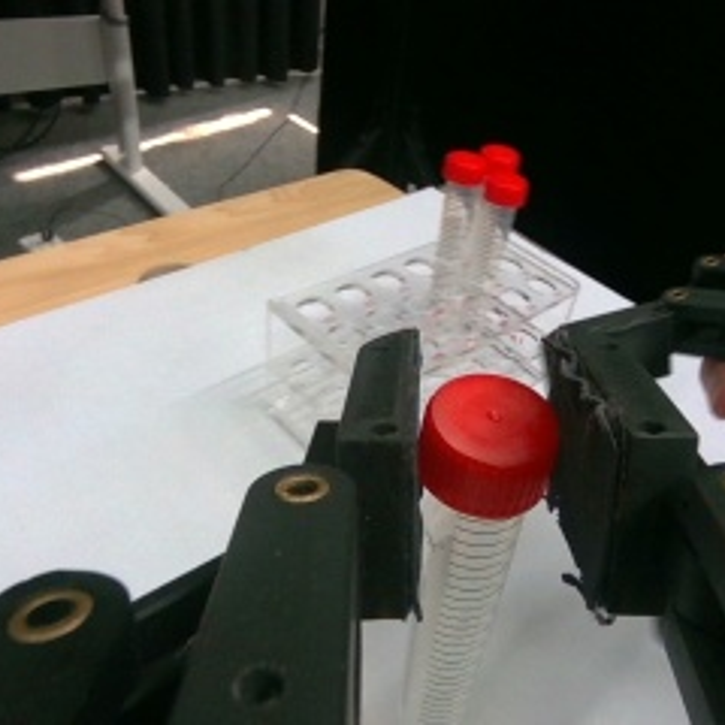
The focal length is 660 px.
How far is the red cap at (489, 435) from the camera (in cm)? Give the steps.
True size ≈ 2.1 cm
Edge pixels: (489, 376), (489, 518)
Size in pixels = 518 - 376 = 142 px
Distance = focal length · true size / size in pixels = 660 · 2.1 / 142 = 9.8 cm
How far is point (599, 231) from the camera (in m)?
1.115
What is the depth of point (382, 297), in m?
0.333
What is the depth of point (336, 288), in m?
0.333
